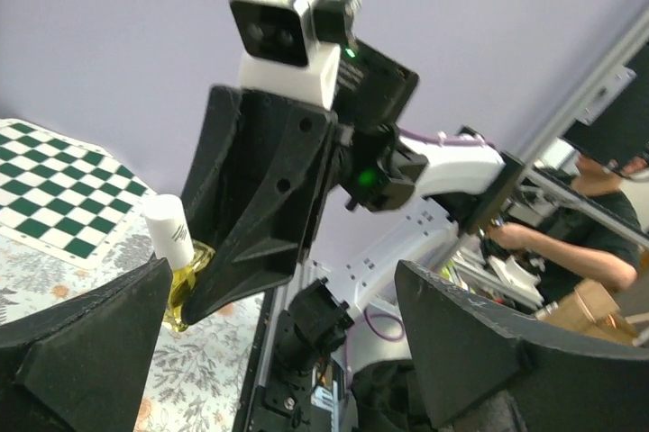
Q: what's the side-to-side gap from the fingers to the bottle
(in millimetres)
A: 40 millimetres left
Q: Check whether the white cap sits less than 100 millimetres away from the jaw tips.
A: yep
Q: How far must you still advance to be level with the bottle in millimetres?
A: 16 millimetres
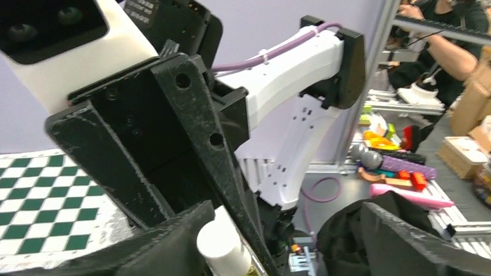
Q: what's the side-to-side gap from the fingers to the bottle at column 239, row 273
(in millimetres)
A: 19 millimetres left
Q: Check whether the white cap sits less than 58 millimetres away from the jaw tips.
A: yep
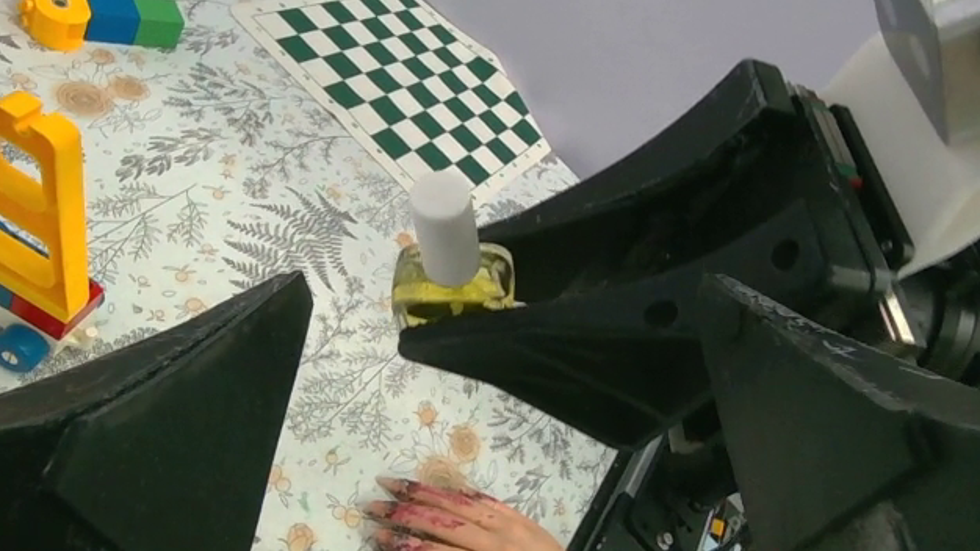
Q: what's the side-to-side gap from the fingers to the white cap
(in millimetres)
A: 14 millimetres left
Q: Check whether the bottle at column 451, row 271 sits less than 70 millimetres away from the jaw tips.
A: yep
